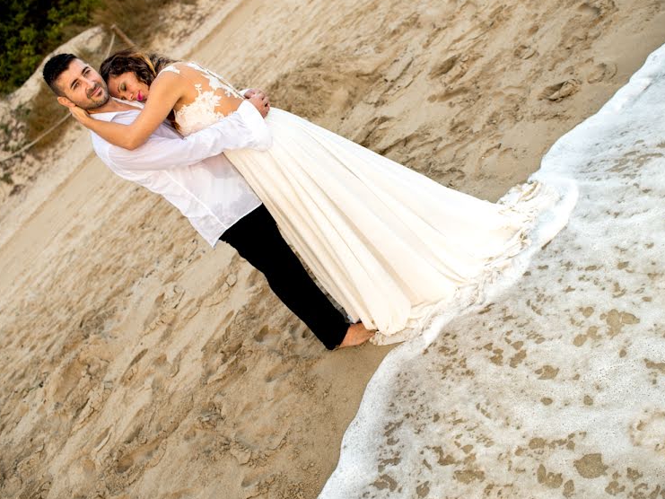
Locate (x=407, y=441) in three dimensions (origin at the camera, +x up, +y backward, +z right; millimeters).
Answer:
(-898, -2805, 354)

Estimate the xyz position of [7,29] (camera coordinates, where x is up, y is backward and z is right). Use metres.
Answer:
(5.51, -15.32, -8.13)

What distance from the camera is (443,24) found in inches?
237

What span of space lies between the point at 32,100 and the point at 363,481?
11.7m

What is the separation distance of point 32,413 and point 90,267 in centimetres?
221

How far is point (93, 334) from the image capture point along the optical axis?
17.3 feet

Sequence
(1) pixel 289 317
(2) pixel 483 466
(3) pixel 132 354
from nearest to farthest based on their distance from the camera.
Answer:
1. (2) pixel 483 466
2. (1) pixel 289 317
3. (3) pixel 132 354

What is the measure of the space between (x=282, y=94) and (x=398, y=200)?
4109 millimetres

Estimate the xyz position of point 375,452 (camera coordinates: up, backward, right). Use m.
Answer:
(-0.97, -2.86, 0.21)

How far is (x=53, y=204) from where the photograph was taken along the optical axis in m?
9.96

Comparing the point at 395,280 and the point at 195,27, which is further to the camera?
the point at 195,27

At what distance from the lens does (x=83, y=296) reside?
6.22 meters

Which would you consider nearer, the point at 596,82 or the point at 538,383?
the point at 538,383

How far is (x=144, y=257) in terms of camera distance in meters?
6.01

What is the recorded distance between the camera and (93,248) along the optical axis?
7.20 metres

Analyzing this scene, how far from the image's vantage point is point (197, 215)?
9.54 feet

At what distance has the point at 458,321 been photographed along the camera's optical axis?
3115 millimetres

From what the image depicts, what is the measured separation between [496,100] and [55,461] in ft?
13.7

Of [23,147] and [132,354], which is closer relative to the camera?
[132,354]

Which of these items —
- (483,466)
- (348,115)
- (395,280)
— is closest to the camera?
(483,466)

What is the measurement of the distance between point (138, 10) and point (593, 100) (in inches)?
417

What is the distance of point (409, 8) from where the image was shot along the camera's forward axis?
6.74m

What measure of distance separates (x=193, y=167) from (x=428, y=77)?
3.20m
